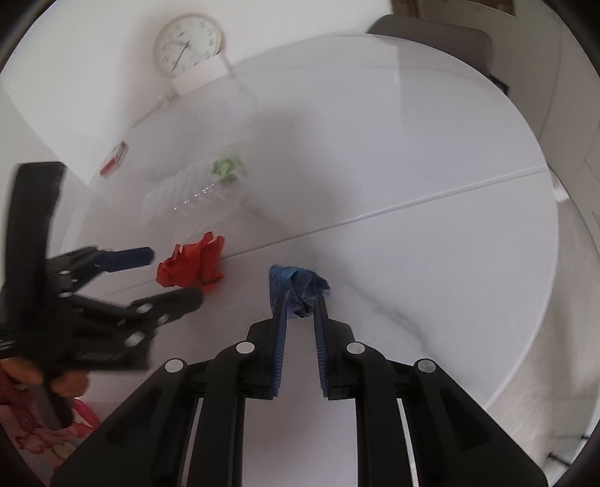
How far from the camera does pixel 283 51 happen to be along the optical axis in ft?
1.825

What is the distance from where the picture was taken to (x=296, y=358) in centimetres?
16.5

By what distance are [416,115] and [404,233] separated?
0.642ft

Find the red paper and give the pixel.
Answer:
(191, 264)

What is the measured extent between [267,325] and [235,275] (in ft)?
0.424

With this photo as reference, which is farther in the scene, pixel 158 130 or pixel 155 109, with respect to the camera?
pixel 155 109

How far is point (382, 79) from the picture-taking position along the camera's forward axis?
318 mm

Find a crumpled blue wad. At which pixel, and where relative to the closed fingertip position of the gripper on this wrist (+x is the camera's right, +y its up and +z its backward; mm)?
(300,286), offset (-1, 14, -7)

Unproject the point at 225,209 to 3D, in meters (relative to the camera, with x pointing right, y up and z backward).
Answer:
(-0.085, 0.044, -0.257)

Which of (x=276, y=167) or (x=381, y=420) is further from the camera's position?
(x=276, y=167)

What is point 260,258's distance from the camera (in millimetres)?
214

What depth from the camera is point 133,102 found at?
60.9 cm

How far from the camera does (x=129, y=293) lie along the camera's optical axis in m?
0.249

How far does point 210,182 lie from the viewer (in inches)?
11.55

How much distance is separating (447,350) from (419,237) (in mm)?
97

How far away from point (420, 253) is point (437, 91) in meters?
0.310

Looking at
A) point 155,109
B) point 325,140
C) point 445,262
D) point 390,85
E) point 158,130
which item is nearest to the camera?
point 445,262

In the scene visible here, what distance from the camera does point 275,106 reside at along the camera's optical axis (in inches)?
13.70

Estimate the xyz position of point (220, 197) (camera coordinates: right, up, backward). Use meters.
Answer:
(-0.098, 0.063, -0.271)

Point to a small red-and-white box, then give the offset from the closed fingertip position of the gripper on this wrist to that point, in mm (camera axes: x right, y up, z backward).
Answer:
(114, 159), offset (-580, 314, -388)
